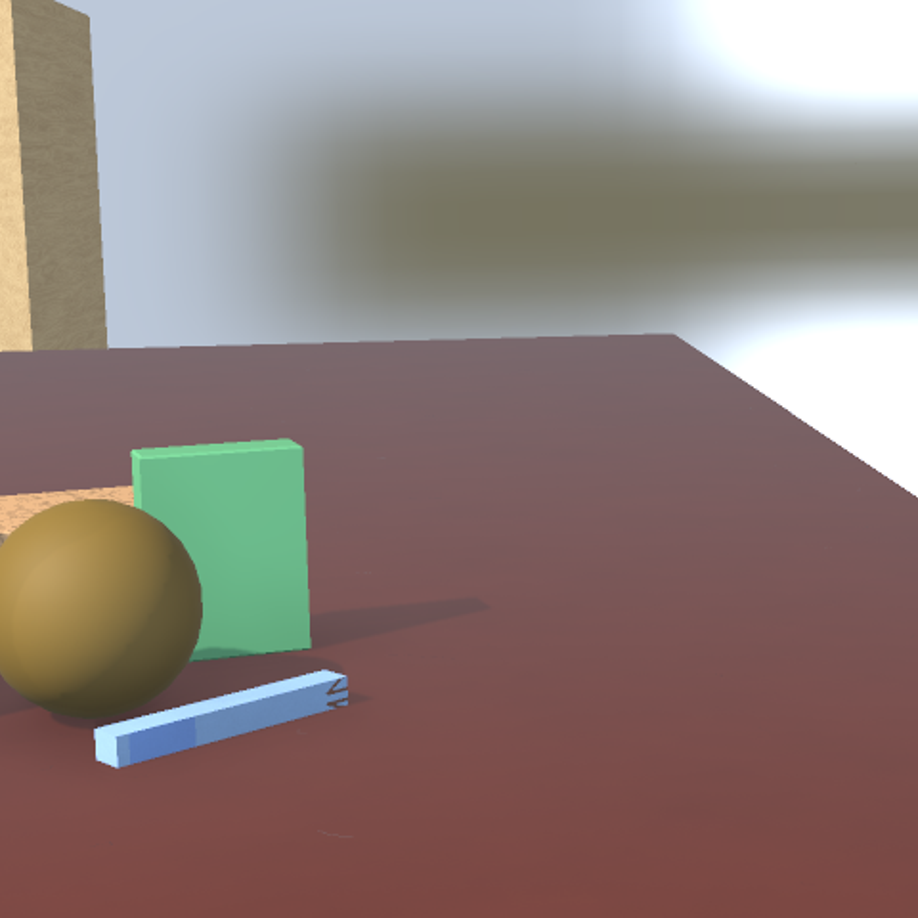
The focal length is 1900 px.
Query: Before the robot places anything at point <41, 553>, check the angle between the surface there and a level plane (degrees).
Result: 49
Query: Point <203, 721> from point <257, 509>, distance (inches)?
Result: 4.3
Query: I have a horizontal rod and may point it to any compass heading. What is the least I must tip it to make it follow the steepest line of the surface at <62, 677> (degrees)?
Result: 65
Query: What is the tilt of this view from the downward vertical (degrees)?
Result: 81
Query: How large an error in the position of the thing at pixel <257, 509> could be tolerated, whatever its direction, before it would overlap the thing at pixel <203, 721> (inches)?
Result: 2.4
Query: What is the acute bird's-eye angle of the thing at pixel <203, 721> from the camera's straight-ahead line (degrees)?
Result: 48
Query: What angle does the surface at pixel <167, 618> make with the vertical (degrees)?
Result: 1
